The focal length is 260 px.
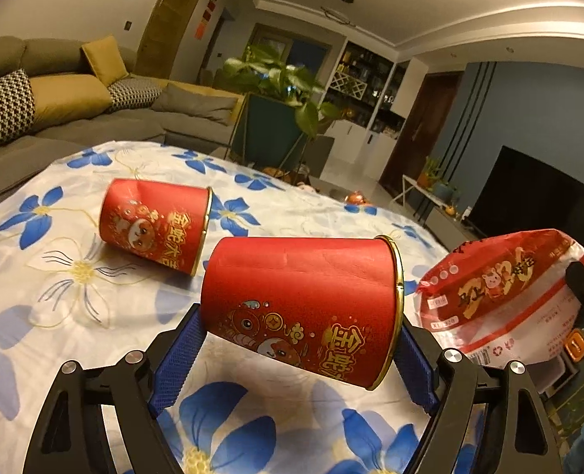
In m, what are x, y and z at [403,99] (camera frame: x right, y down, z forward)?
(1.933, -2.404, 3.676)

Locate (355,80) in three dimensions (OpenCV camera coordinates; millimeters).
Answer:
(1196, -2983, 4086)

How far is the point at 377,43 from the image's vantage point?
3.576 meters

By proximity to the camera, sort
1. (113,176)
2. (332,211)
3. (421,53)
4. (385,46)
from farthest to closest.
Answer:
(385,46), (421,53), (332,211), (113,176)

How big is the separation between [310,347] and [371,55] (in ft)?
17.495

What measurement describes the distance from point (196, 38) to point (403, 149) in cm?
372.3

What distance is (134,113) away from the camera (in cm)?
128.7

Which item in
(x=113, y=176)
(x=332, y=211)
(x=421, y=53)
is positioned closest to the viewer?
(x=113, y=176)

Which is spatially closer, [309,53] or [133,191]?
[133,191]

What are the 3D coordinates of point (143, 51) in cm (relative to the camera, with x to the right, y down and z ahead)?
(-153.9, -192.9, 177.0)

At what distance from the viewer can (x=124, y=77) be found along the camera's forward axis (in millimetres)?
1288

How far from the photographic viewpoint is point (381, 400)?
0.154m

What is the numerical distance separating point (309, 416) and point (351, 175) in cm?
390.9

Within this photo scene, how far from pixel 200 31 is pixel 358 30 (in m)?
2.811

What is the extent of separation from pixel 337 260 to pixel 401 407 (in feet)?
0.482

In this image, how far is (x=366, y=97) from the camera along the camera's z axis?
4223 mm

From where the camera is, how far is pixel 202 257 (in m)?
0.218

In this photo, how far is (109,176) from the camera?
9.68 inches

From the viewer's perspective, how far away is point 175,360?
0.077m

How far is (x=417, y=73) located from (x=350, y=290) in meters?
4.880

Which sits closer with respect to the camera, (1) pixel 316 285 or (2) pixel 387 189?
(1) pixel 316 285

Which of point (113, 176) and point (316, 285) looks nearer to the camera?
point (316, 285)

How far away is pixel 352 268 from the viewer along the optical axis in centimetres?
9.9
